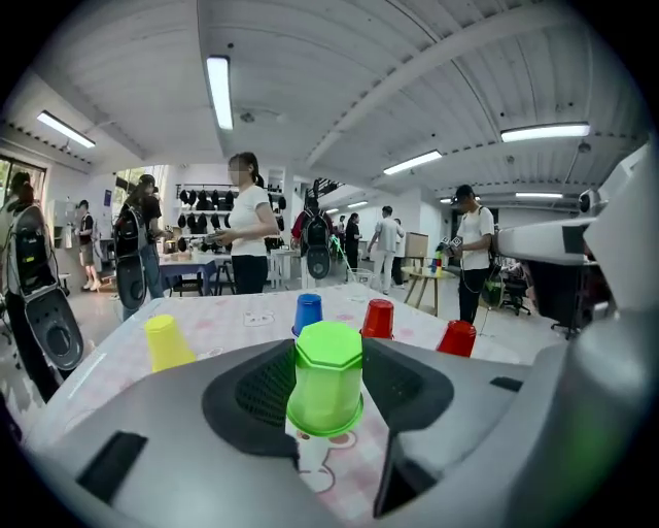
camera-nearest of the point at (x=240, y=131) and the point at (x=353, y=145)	The point at (x=240, y=131)
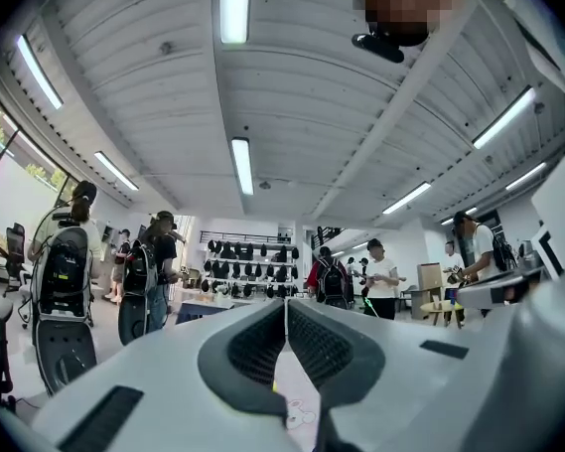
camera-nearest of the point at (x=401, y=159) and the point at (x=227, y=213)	The point at (x=401, y=159)
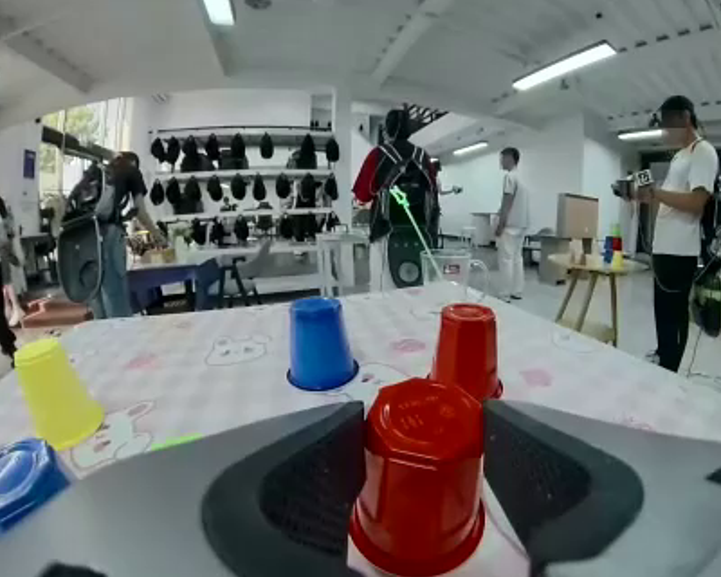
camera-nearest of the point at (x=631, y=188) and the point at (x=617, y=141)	The point at (x=631, y=188)
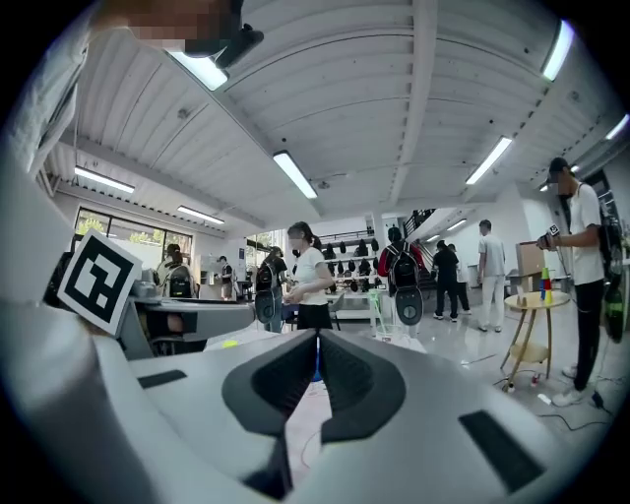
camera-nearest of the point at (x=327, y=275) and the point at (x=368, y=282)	The point at (x=327, y=275)
